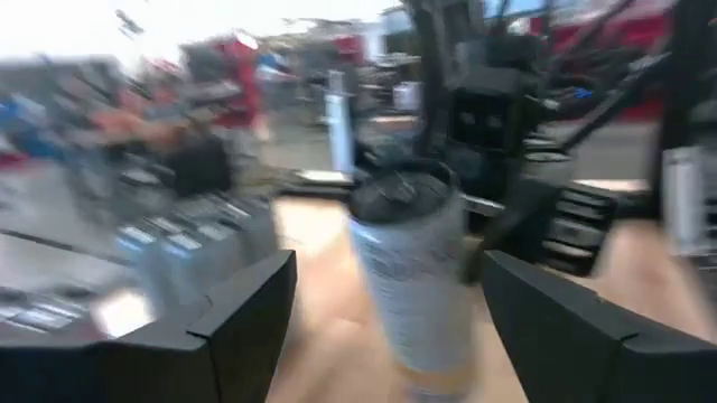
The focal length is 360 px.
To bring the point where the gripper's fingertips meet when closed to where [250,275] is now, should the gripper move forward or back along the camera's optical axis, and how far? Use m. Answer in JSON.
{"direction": "back", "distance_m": 0.024}

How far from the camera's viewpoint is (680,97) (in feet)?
1.531

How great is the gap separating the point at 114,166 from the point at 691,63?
12.604 ft

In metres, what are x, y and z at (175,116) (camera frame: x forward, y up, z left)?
(3.709, 0.901, 1.908)

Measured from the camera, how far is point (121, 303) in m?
0.509

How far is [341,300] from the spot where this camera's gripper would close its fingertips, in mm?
366

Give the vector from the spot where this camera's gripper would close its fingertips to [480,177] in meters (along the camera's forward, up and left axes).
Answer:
(0.134, 0.037, -0.070)

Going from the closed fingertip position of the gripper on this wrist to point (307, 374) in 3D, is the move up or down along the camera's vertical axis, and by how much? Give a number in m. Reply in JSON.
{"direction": "down", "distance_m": 0.146}

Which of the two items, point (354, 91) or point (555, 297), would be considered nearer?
point (555, 297)

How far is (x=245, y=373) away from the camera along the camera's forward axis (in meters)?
0.073

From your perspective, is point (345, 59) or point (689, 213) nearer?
point (689, 213)

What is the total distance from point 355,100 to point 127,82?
8.339ft

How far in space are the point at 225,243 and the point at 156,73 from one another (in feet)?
13.996

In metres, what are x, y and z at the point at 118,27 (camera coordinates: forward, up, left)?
(3.645, 1.800, 2.465)

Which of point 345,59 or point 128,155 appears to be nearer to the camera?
point 128,155

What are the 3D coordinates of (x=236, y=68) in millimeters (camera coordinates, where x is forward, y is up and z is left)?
(4316, 1622, 1481)

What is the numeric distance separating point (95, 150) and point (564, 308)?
3950mm

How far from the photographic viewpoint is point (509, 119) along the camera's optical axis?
226 mm

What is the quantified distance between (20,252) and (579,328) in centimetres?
417.2

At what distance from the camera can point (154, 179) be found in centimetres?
352.7

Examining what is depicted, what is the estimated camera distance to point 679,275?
1.372 feet

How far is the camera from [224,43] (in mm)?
4190

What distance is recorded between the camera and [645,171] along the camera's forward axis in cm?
53.0

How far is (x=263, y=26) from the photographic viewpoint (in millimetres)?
4345

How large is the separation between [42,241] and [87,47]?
191.4cm

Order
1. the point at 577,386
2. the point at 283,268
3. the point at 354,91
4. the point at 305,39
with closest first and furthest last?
the point at 577,386 → the point at 283,268 → the point at 354,91 → the point at 305,39

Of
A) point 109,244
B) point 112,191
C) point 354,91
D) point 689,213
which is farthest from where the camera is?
point 112,191
